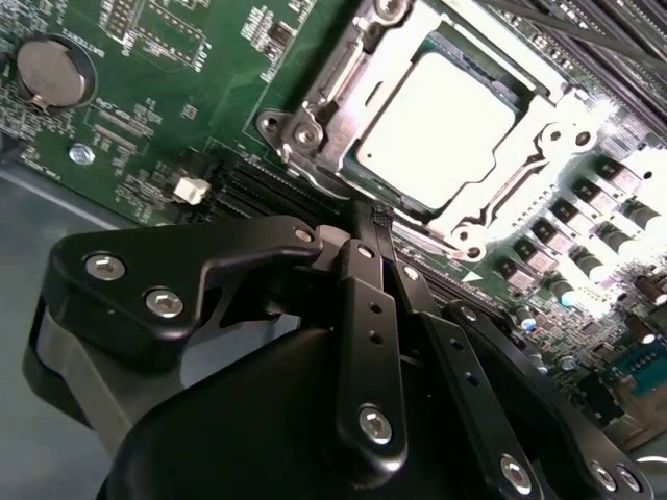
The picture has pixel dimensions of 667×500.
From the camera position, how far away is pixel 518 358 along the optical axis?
10.6 centimetres

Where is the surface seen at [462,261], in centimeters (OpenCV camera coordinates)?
(5.4, 0.6, 17.1)

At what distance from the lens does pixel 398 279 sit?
0.120 m

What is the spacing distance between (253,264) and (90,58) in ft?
0.313

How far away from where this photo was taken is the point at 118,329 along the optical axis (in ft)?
0.220

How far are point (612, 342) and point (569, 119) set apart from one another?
117mm

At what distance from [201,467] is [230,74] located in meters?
0.119

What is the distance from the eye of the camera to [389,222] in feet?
0.496

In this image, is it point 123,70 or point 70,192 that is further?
point 70,192

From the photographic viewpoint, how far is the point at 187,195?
0.450 feet

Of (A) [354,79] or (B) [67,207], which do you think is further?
(B) [67,207]

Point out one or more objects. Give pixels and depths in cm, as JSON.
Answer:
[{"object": "cpu cover", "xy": [318, 109], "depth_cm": 13.5}, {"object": "coin battery", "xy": [46, 72], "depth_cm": 12.9}]

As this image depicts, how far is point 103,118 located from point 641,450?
10.28 inches

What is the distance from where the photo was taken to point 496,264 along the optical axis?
0.171 m

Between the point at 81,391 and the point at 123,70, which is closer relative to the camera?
the point at 81,391

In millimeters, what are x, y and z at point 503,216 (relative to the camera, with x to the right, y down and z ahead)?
(66, -12, 159)

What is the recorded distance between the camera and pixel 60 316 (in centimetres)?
7.0

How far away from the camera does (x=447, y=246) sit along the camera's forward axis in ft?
0.542
